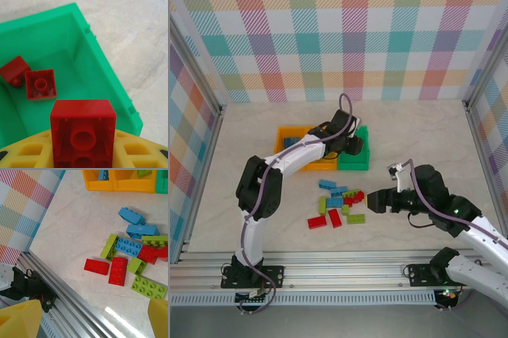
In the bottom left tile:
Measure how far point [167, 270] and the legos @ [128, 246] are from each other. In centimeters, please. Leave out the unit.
9.1
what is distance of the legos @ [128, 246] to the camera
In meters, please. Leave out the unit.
0.307
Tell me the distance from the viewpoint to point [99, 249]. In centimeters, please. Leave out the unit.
38.8
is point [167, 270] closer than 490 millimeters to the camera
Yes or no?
Yes.
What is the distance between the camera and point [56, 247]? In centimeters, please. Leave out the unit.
53.7
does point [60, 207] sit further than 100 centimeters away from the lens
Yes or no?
No.
